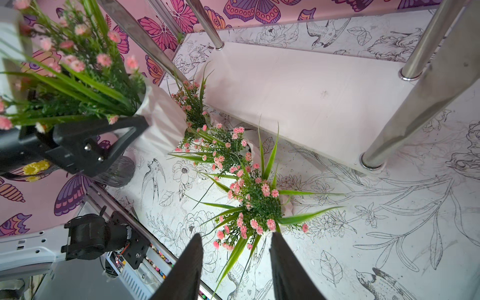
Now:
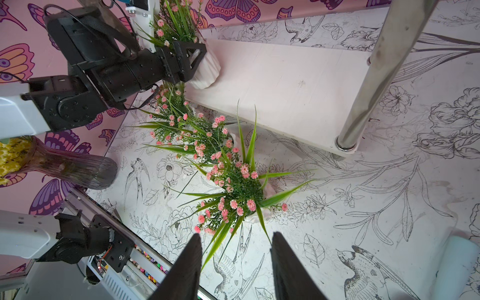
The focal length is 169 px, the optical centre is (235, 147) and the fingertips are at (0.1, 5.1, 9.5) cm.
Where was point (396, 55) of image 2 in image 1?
[448, 89]
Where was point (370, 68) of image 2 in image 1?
[411, 94]
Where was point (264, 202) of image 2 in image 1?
[284, 219]
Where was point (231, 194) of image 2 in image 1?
[251, 210]
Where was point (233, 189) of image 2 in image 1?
[252, 206]
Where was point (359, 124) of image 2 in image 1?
[391, 147]
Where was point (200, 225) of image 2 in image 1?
[219, 240]
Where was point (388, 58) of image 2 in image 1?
[436, 89]
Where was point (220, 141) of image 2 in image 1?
[238, 151]
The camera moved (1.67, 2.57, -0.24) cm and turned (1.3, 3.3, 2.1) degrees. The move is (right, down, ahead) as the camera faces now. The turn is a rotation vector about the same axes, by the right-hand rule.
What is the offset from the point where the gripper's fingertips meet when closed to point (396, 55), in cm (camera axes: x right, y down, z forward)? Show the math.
Match in image 1: (448, 89)
Lens distortion: small, but non-square pixels can throw off triangulation
Depth by eye ≈ 13.2 cm
Right of the camera ≈ 12.6 cm
Down from the camera ≈ -6.7 cm
Offset = (right, down, depth) - fingertips = (12.6, -6.7, 13.2) - (0.1, 5.1, 9.5) = (12.5, -11.8, 3.7) cm
Between the fingers? no
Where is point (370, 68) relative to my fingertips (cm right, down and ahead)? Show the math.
Match in image 1: (411, 94)
Lens distortion: small, but non-square pixels can throw off triangulation
Depth by eye ≈ 15.7 cm
Right of the camera ≈ 12.6 cm
Down from the camera ≈ -6.8 cm
Offset = (right, down, depth) - fingertips = (12.6, -6.8, 15.7) - (0.1, 5.1, 9.5) = (12.5, -11.9, 6.2) cm
Between the fingers? no
